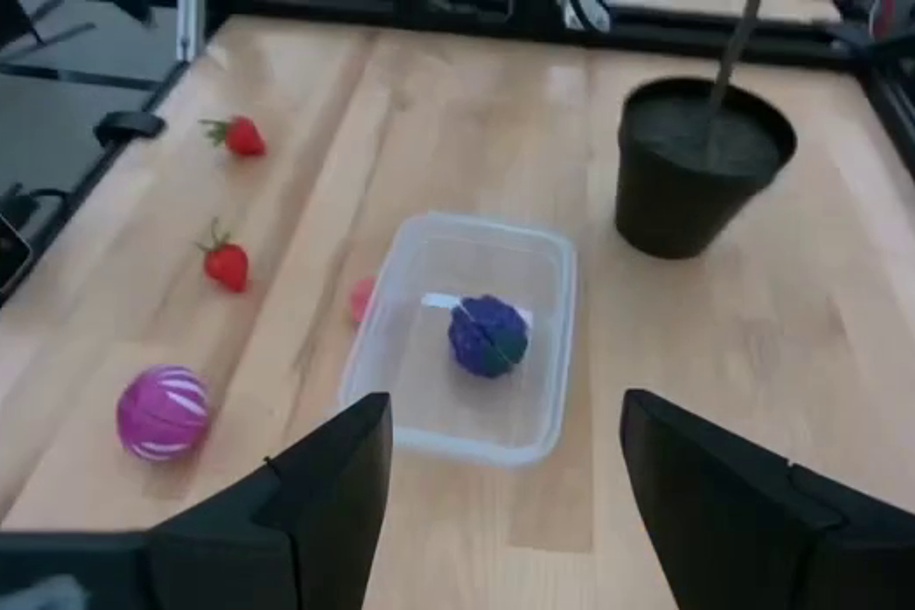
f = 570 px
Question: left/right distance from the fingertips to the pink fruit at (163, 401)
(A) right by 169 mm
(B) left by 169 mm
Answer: B

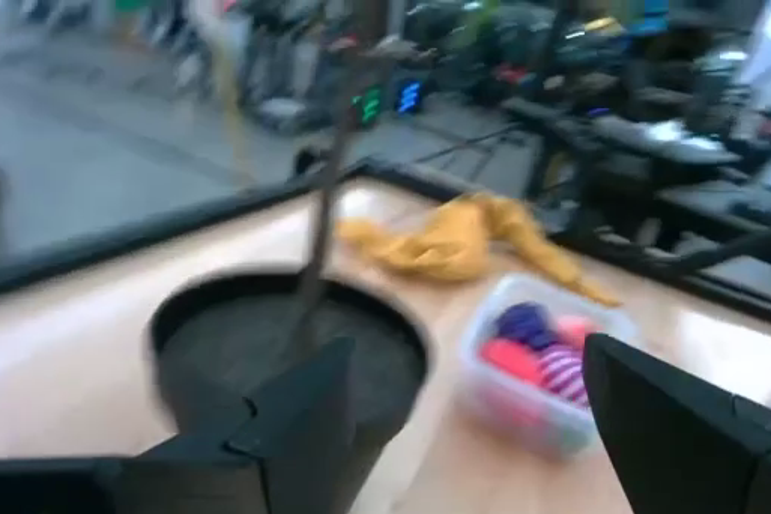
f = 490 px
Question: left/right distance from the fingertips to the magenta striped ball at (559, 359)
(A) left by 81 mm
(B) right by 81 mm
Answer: B

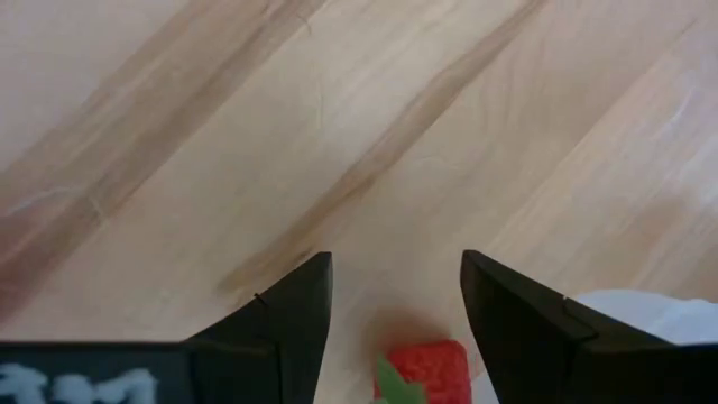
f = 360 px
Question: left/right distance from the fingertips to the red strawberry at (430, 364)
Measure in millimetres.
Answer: Right by 13 mm

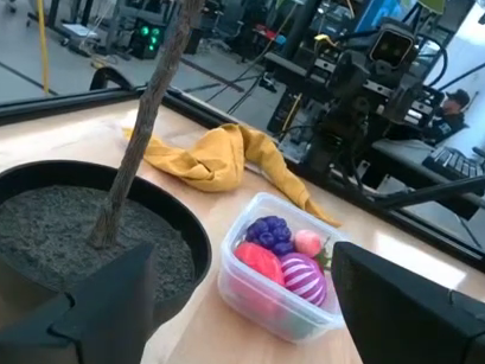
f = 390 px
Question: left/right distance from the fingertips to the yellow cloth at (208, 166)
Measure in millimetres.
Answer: Left by 18 mm

